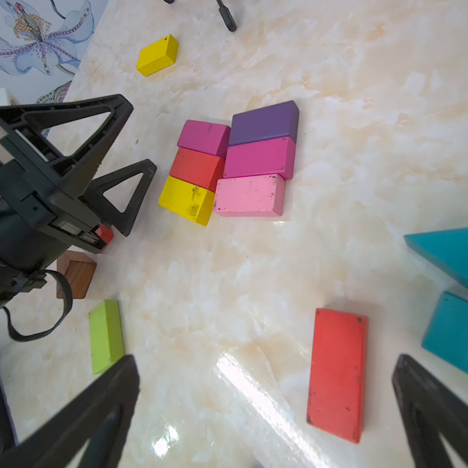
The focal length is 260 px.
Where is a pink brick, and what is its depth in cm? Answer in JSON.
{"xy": [251, 195], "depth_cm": 20.9}
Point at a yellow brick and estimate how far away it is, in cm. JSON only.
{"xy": [186, 199], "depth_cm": 24.7}
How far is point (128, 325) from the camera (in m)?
0.268
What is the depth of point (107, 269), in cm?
30.8
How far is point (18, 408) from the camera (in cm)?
33.6
